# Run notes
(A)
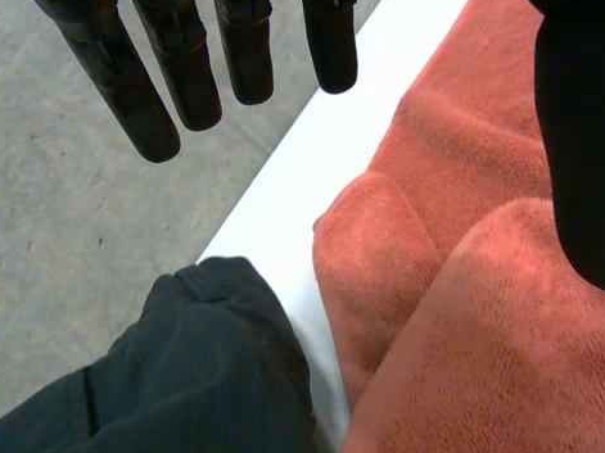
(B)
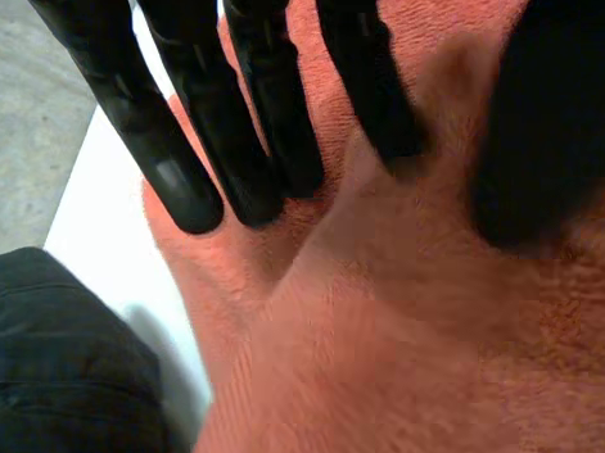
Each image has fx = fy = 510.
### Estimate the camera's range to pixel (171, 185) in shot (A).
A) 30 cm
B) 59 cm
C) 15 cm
B)

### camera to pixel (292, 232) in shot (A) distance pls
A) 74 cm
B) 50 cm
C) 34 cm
B)

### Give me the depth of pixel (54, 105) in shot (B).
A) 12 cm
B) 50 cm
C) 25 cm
B)

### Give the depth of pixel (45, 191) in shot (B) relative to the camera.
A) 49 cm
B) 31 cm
A)

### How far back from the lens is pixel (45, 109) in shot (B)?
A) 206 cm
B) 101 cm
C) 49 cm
C)

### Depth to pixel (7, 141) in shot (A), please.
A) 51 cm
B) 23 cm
A)

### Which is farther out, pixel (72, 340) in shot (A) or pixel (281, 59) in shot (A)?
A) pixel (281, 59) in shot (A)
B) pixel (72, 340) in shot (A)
A)

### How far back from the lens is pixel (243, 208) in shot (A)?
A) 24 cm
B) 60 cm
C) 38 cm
B)

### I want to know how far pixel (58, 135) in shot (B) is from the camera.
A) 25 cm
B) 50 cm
B)

